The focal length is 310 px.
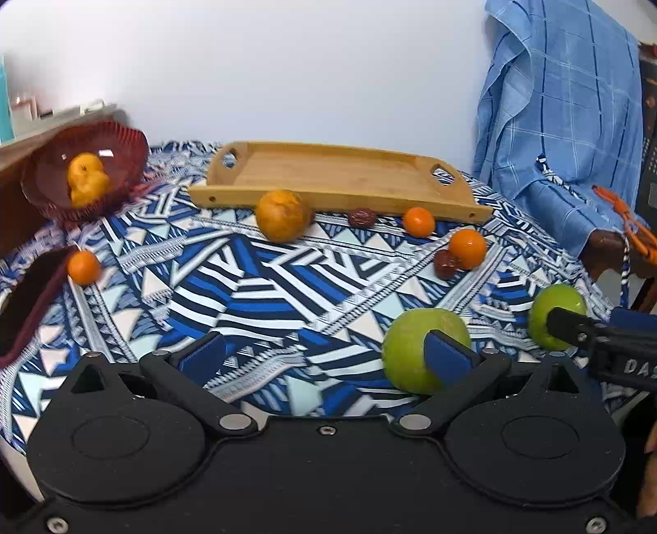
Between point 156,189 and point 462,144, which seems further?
point 462,144

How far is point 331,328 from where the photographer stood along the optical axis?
0.718ft

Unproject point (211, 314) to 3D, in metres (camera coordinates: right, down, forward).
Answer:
(-0.085, 0.041, 0.213)

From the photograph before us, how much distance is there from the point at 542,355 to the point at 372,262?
0.180 metres

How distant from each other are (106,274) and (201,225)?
117 millimetres

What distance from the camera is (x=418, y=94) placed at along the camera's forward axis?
65.7 centimetres

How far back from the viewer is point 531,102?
1.820 ft

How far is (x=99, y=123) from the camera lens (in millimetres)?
378

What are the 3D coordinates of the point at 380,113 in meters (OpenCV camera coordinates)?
(0.129, -0.353, 0.682)

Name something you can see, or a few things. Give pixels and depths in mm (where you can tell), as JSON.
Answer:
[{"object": "dark red case", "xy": [25, 304]}, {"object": "lone tangerine", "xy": [83, 268], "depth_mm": 212}]

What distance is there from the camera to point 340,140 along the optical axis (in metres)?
0.713

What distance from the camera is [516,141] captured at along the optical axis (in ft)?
1.976

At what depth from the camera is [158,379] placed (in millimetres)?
74

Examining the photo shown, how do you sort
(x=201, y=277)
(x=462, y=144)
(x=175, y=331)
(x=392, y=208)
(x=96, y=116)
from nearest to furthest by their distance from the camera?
(x=175, y=331)
(x=201, y=277)
(x=392, y=208)
(x=96, y=116)
(x=462, y=144)

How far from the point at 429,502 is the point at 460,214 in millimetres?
370

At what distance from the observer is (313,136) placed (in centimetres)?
70.1

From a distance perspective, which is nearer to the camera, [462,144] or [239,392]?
[239,392]

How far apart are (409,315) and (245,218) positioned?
0.223 meters
